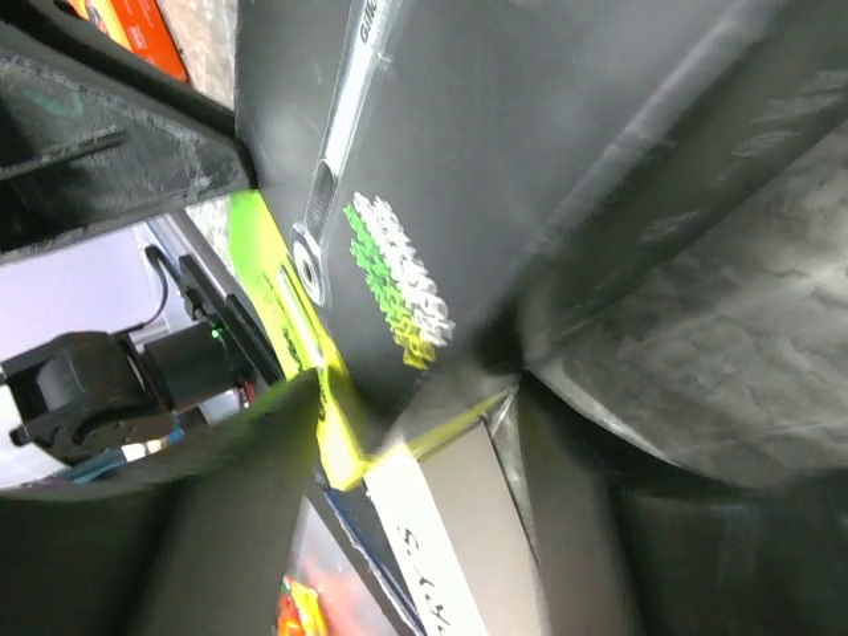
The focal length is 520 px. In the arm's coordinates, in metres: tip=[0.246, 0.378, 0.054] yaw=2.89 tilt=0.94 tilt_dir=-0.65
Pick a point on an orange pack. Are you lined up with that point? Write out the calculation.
Orange pack: pixel (134, 23)
Where the gripper would land if it went straight down: (415, 379)
Gap right in the picture ≈ -0.285 m
Gap up in the picture ≈ 0.082 m
Picture right, in the arm's axes = (cos(yaw), sin(yaw)) = (cos(2.89), sin(2.89)) = (-0.969, 0.249)
Picture up, in the arm's axes = (-sin(yaw), cos(yaw)) = (-0.249, -0.969)
Move = gap right × picture right + gap up × picture up = -0.285 × (-0.969, 0.249) + 0.082 × (-0.249, -0.969) = (0.256, -0.150) m
New position = tip + move = (0.246, 0.378) + (0.256, -0.150) = (0.502, 0.228) m
Distance to move = √(0.256² + (-0.150)²) = 0.297 m
Lined up (within 0.02 m)? 0.297 ≥ 0.02, so no
